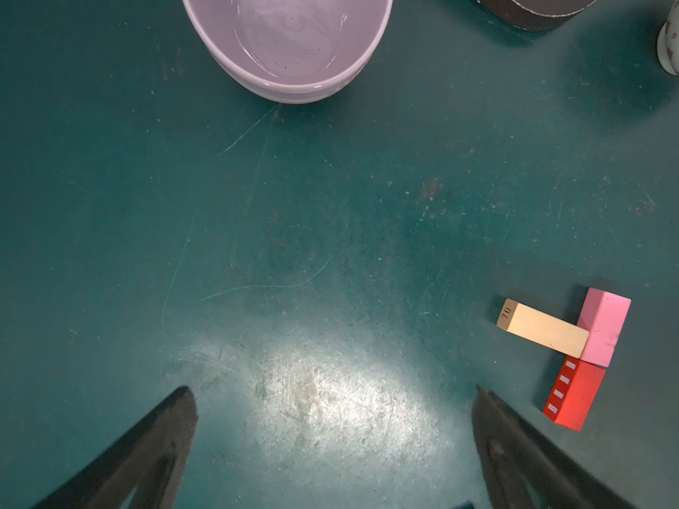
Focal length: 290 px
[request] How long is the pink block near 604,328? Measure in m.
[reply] 0.058 m
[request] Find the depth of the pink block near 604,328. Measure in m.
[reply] 0.243 m
